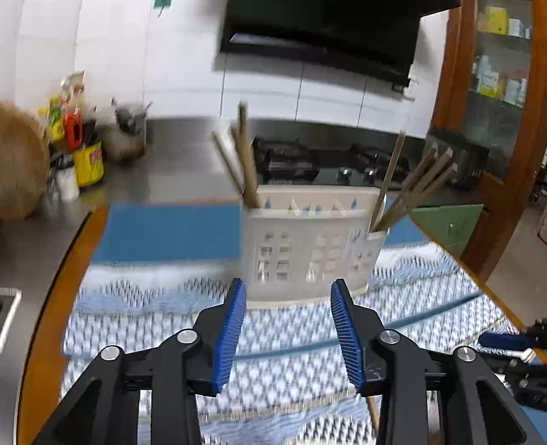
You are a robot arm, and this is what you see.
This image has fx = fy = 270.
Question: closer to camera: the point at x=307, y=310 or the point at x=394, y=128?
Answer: The point at x=307, y=310.

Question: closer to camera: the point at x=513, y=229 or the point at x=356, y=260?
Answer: The point at x=356, y=260.

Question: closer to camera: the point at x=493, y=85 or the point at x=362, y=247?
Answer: The point at x=362, y=247.

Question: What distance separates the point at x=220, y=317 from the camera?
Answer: 91 millimetres.

